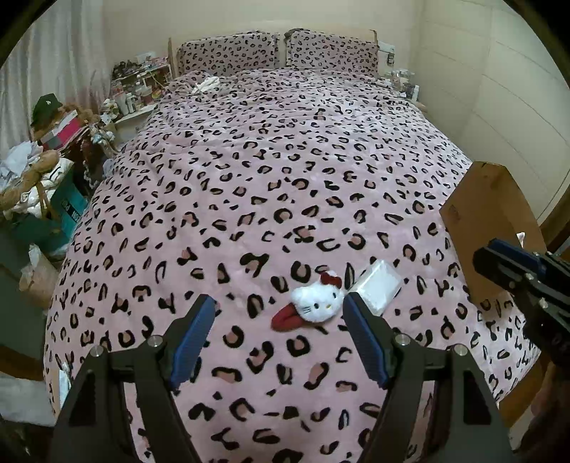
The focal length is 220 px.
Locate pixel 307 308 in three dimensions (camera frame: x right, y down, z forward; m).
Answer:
(0.039, 0.095, 0.283)

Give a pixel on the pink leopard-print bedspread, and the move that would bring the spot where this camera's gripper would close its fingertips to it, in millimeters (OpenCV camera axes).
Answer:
(285, 178), offset (14, -166, 340)

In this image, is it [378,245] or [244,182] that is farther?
[244,182]

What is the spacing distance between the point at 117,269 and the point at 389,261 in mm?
509

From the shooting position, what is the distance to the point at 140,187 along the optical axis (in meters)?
0.468

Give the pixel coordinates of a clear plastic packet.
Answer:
(378, 285)

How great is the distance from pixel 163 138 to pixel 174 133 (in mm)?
41

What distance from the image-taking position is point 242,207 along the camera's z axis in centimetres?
42.7

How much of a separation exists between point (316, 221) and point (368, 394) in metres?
0.310

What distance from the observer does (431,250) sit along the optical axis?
35.6 cm

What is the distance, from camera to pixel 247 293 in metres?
0.328

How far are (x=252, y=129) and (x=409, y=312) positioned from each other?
0.641 metres

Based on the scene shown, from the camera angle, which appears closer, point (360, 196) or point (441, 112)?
point (360, 196)

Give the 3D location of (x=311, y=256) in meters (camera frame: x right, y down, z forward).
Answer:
(0.054, 0.030, 0.358)

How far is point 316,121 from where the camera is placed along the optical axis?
64.4cm

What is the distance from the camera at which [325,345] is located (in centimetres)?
28.5

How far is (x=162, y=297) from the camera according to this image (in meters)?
0.321

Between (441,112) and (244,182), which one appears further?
(441,112)

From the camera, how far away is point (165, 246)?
369mm
